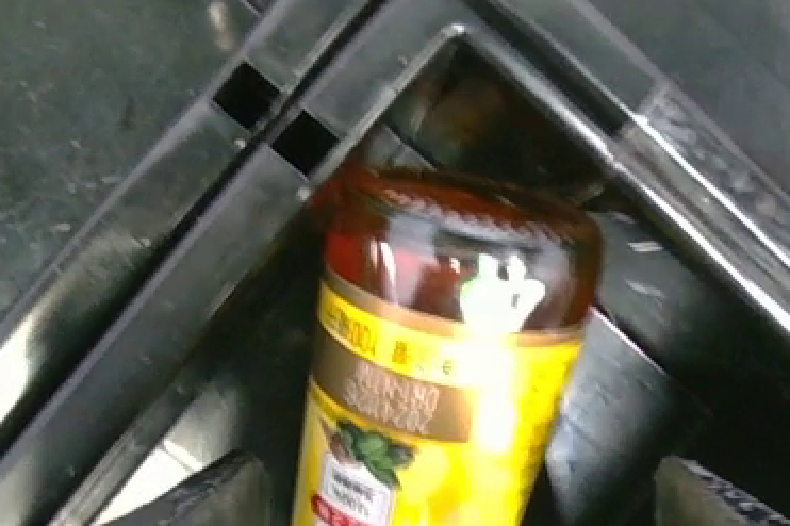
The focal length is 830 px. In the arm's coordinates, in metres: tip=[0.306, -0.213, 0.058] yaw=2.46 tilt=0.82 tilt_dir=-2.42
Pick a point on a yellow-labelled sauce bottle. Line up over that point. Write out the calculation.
Yellow-labelled sauce bottle: at (458, 280)
Spot straight below the gripper: (467, 481)
Gap right in the picture ~ -0.006 m
Gap up in the picture ~ 0.034 m
Picture right, in the arm's axes = (cos(yaw), sin(yaw)) = (cos(2.46), sin(2.46)) = (-0.777, 0.630)
Picture up, in the arm's axes = (-sin(yaw), cos(yaw)) = (-0.630, -0.777)
Move = gap right * picture right + gap up * picture up = -0.006 * (-0.777, 0.630) + 0.034 * (-0.630, -0.777) = (-0.017, -0.030) m
Target = tip + move = (0.306, -0.213) + (-0.017, -0.030) = (0.289, -0.243) m
Distance to move = sqrt((-0.017)**2 + (-0.030)**2) = 0.034 m
Lined up already (within 0.02 m)? 0.034 >= 0.02, so no
